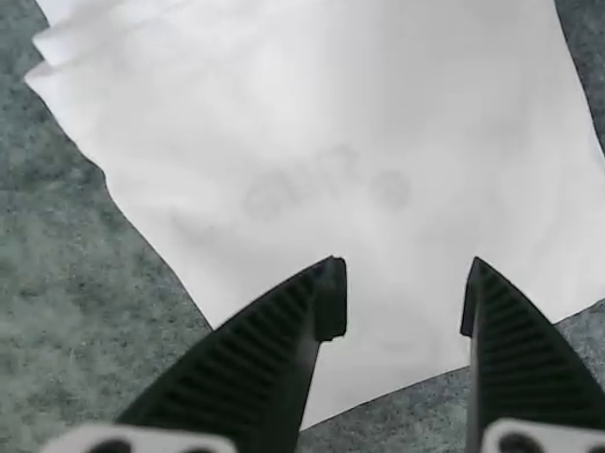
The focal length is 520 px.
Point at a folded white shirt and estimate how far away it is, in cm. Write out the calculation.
Pixel: (337, 108)
Endpoints: (118, 206), (562, 32)
Size in pixels = √((562 − 118)² + (206 − 32)²) = 477 px
True size ≈ 15.6 cm
Distance = focal length × true size / size in pixels = 520 × 15.6 / 477 = 17.0 cm
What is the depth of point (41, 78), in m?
0.164
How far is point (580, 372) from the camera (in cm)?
8.9
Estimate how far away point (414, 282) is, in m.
0.186
